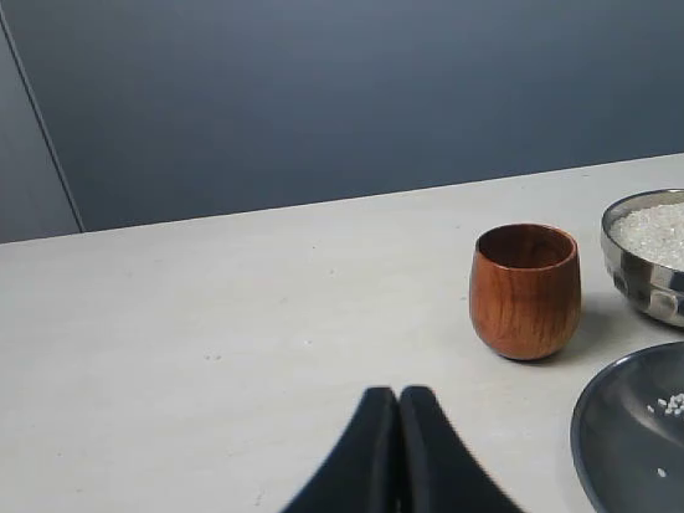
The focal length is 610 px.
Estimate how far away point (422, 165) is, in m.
1.022
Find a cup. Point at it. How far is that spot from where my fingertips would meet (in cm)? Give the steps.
Where the fingertips would meet: pixel (398, 433), depth: about 12.0 cm
Cup: pixel (512, 292), depth: about 38.0 cm
Forward = object depth - fingertip depth = 38.0 - 12.0 = 26.0 cm
Right of the fingertips: about 7.4 cm
Down from the fingertips: about -1.8 cm
Total distance = sqrt(forward^2 + right^2 + down^2) = sqrt(26.0^2 + 7.4^2 + (-1.8)^2) = 27.1 cm
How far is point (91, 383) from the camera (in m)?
0.439
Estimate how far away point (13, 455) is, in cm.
38.4
